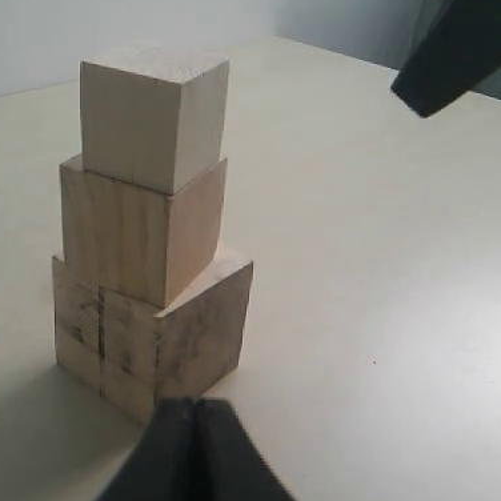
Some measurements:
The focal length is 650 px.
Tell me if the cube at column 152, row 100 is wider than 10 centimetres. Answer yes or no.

No

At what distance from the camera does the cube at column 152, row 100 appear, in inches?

About 10.5 inches

